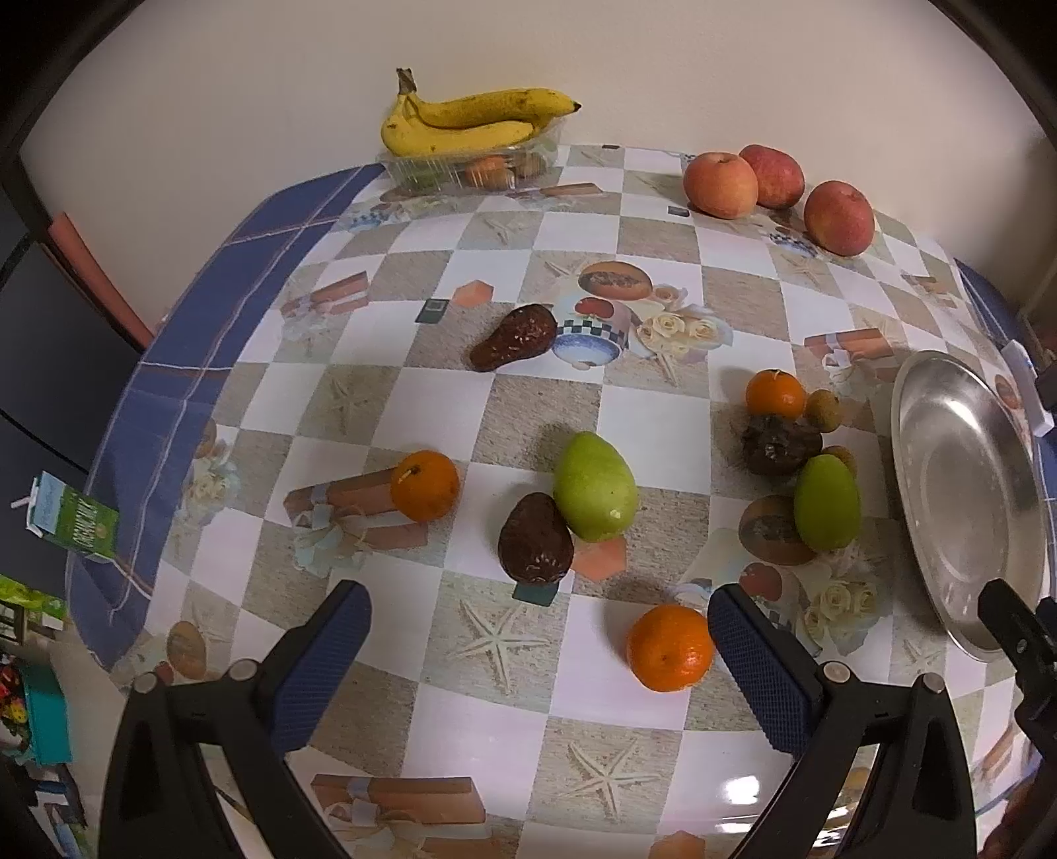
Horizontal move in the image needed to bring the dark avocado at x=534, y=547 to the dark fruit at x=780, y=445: right.
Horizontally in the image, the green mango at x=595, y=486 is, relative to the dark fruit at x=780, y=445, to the left.
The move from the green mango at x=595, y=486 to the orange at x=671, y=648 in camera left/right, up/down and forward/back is 0.029 m to the right, 0.064 m down and 0.029 m back.
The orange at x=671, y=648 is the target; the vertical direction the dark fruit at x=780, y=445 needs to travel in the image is down.
